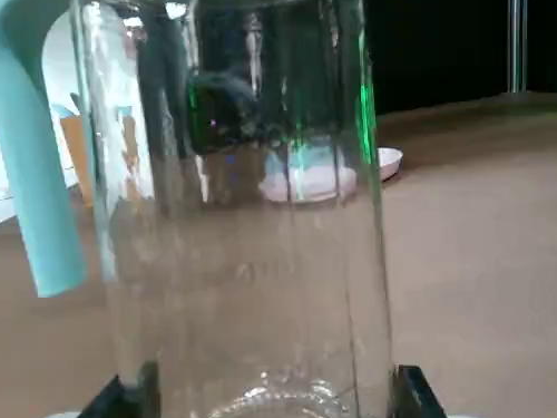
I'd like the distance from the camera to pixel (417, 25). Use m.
1.204 m
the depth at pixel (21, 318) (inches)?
12.3 in
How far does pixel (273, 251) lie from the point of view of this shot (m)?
0.129 m
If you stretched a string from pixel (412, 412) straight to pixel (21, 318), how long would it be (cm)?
30.0 cm
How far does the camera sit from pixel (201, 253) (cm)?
12.7 cm
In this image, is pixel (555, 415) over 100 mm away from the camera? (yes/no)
yes
